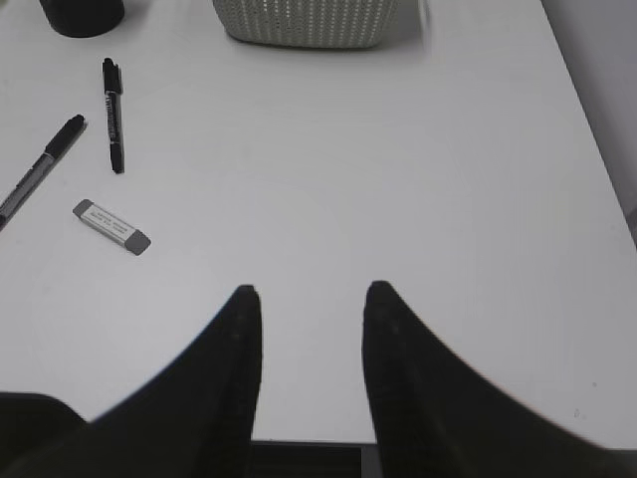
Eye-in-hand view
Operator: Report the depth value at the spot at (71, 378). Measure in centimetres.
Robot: 30.9 cm
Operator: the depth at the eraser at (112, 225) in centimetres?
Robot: 35.7 cm
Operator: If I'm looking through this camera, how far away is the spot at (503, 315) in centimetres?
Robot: 34.4 cm
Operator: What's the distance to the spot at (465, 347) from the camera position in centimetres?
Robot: 33.1 cm
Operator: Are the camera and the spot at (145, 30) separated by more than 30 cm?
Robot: yes
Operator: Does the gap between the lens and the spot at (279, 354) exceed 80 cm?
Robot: no
